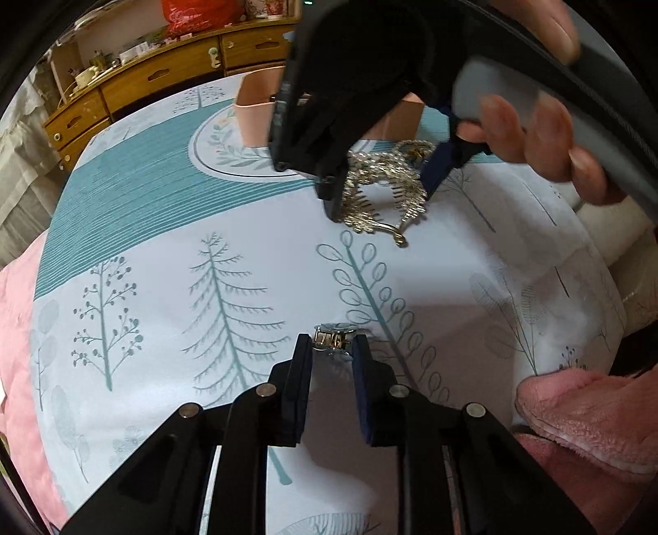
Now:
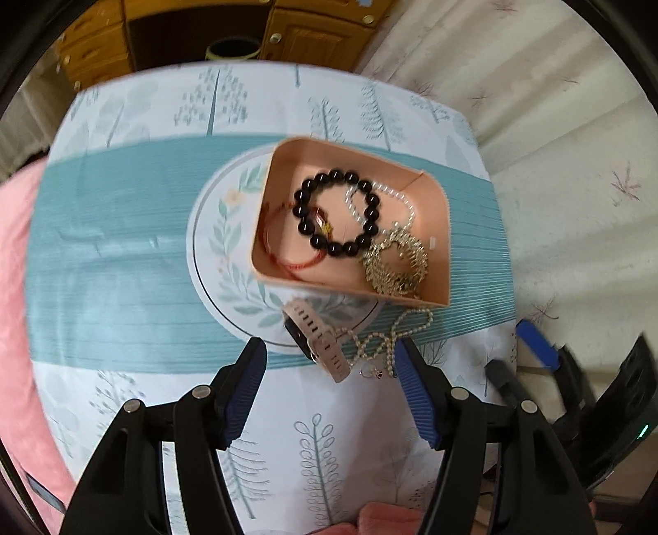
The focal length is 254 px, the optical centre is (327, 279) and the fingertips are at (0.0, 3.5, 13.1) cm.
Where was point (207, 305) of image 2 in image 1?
[206, 171]
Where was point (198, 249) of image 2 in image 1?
[198, 148]
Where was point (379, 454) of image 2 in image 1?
[470, 291]
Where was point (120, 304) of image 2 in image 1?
[126, 203]
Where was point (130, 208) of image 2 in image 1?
[144, 152]
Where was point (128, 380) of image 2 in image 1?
[119, 261]
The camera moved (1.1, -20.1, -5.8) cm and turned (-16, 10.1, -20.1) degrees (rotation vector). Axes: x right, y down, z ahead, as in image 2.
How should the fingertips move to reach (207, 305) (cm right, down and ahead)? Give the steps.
Match in image 1: (206, 171)
Lens distortion: too large to triangulate
Estimated depth ≈ 19.6 cm
Right of the camera ≈ -10.1 cm
Down from the camera ≈ 2.2 cm
Offset = (right, down, depth) - fingertips = (-10.1, 2.2, 19.6) - (0.0, 3.5, 13.1) = (-10.1, -1.3, 6.5) cm
Is that point where the fingertips would close? no
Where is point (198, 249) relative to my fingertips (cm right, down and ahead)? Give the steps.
Match in image 1: (198, 148)
Lens distortion: too large to triangulate
Estimated depth ≈ 19.8 cm
Right of the camera ≈ -11.2 cm
Down from the camera ≈ -2.6 cm
Offset = (right, down, depth) - fingertips = (-11.2, -2.6, 19.8) - (0.0, 3.5, 13.1) = (-11.2, -6.1, 6.7) cm
Is that point where the fingertips would close? no
